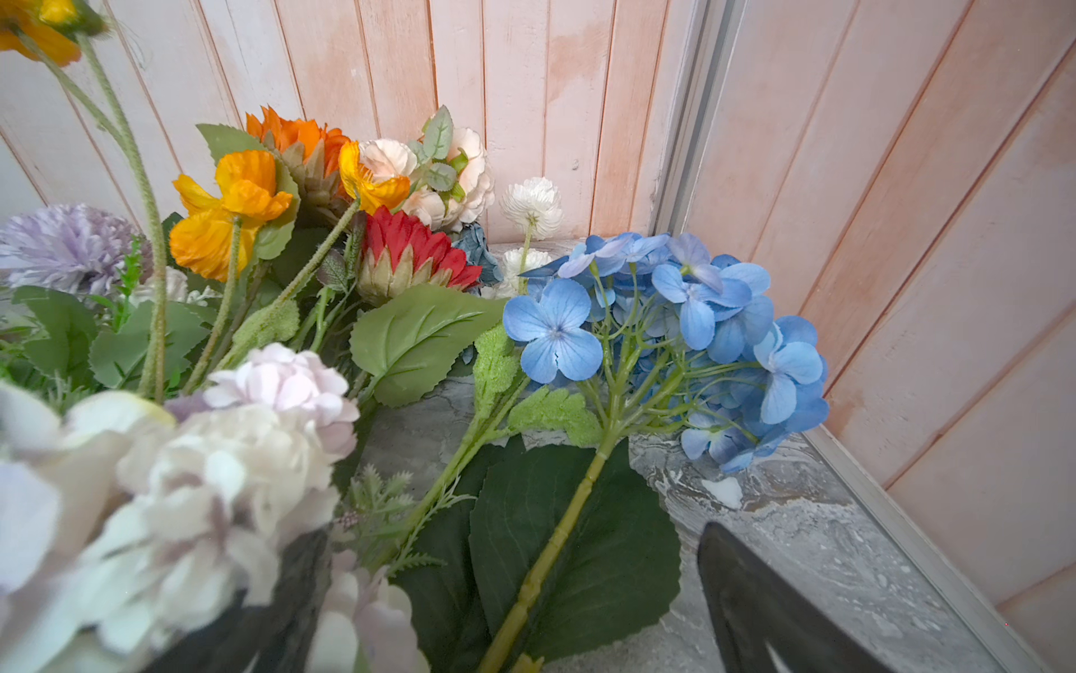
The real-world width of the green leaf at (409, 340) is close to 75 mm.
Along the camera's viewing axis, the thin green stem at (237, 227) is 199 mm out.
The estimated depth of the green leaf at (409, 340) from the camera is 214 mm.
